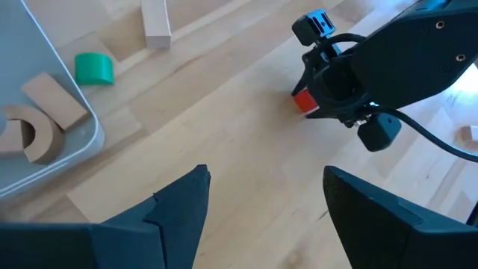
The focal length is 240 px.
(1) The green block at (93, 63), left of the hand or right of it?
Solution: left
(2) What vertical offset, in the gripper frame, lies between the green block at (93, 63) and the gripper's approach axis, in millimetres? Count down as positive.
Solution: -41
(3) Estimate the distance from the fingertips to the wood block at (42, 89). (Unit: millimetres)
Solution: 263
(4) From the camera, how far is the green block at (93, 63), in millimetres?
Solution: 266
